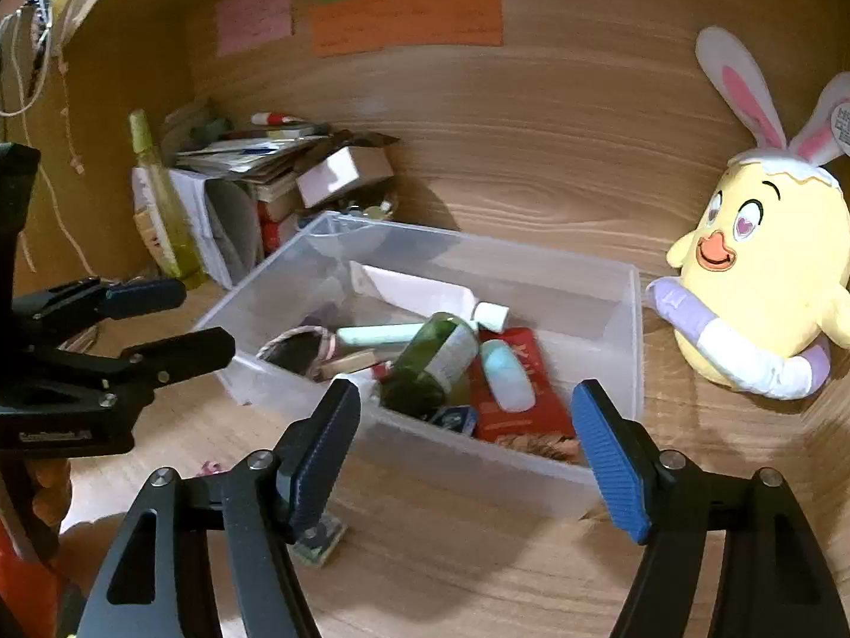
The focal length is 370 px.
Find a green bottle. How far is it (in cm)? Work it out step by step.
Location: (441, 351)
Edge pixels: (404, 350), (454, 383)
Span in the image = sqrt((454 - 404)^2 + (383 - 350)^2) = 60 px
Real span ≈ 3.7 cm
Distance = focal length * real span / span in the image = 370 * 3.7 / 60 = 22.8 cm
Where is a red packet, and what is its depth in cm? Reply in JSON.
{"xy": [547, 415], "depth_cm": 20.2}
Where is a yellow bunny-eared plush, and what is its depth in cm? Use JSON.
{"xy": [768, 255], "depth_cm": 16.4}
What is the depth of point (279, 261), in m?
0.252
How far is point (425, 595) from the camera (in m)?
0.143
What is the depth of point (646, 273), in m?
0.345
